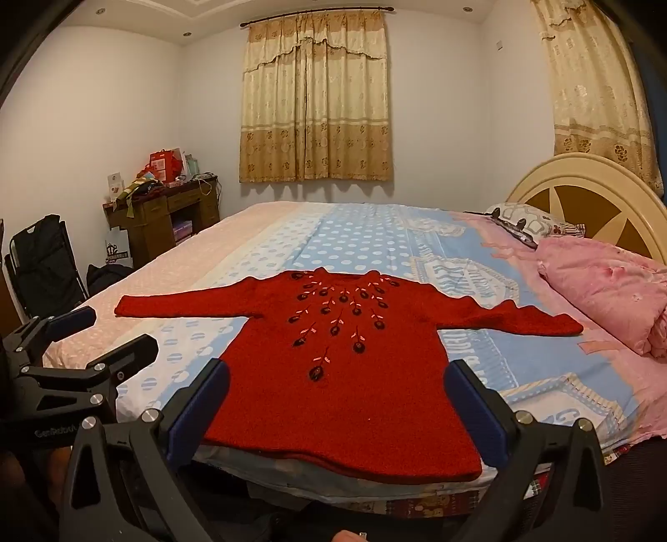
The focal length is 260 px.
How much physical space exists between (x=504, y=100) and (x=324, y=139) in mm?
1677

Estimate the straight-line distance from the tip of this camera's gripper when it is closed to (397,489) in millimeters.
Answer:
214

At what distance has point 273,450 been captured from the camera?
0.756 feet

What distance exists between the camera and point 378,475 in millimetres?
203

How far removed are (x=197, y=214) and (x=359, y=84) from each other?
1995 millimetres

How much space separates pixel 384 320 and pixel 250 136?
2464 millimetres

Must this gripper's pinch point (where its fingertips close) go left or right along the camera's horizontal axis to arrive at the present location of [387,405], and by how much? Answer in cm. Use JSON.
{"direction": "right", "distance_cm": 6.2}

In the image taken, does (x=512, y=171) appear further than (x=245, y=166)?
No

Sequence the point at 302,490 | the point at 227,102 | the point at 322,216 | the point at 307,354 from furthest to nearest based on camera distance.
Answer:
the point at 227,102, the point at 322,216, the point at 307,354, the point at 302,490

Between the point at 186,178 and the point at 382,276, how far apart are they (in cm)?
241.2

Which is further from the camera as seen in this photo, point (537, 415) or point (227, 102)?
point (227, 102)

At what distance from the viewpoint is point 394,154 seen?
2.109 m

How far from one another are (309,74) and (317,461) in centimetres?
266.3

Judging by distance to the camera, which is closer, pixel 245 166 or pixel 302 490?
pixel 302 490

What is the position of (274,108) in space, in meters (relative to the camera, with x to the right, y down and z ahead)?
(-0.598, -1.717, 1.987)

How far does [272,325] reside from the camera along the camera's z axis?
1.540 ft

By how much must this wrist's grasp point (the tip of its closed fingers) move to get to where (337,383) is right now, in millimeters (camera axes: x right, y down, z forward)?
(1, 92, 202)

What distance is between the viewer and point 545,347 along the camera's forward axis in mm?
365

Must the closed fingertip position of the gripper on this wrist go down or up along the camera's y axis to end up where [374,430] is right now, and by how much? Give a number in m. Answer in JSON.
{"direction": "down", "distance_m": 0.123}

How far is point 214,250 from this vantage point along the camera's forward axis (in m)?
0.866

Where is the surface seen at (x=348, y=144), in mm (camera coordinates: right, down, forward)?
(112, -1298, 2092)

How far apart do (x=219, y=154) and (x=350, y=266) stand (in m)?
2.449

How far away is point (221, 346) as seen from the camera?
16.46 inches

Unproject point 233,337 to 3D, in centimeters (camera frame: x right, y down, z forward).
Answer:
(-19.1, 9.2, 44.5)

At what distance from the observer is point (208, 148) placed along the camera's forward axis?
89.66 inches

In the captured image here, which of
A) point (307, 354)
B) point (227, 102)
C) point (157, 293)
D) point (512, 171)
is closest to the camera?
point (307, 354)

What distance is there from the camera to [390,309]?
20.54 inches
